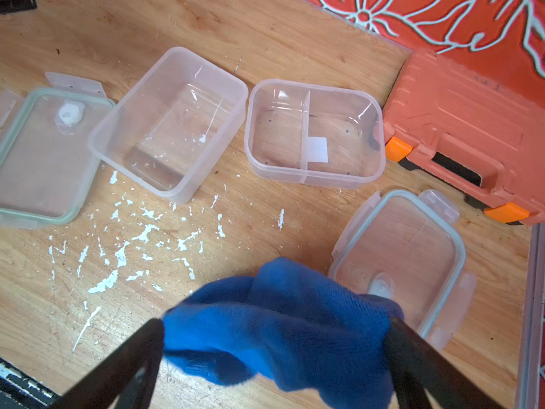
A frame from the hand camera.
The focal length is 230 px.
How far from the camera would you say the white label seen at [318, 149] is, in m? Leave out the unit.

0.384

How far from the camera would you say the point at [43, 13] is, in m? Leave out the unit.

0.405

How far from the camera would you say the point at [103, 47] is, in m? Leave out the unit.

0.398

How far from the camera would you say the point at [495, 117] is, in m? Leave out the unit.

0.360

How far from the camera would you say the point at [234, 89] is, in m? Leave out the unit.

0.357

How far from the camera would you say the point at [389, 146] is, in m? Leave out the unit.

0.362

